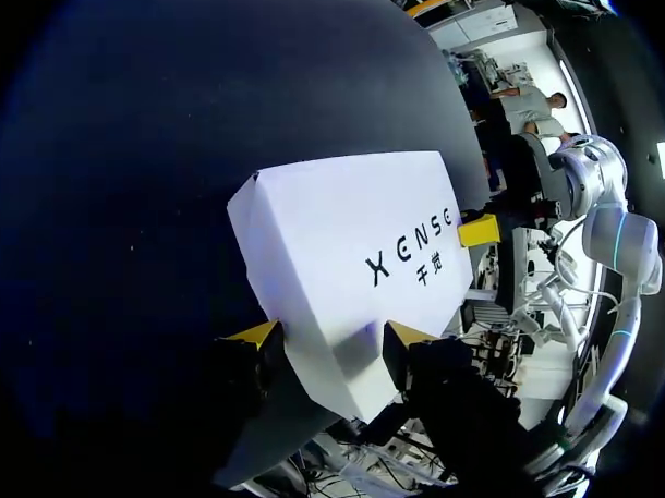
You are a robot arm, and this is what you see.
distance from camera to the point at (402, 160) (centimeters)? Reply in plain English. In camera coordinates, the point at (402, 160) has a depth of 15.5 cm.
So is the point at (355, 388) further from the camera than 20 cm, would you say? No
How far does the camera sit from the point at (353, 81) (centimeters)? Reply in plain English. The point at (353, 81) sits 18.0 cm from the camera.
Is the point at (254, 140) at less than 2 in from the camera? No
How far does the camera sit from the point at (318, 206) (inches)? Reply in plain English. The depth of the point at (318, 206) is 4.0 in.
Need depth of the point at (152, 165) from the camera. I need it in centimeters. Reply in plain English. The camera sees the point at (152, 165) at a depth of 8.4 cm.
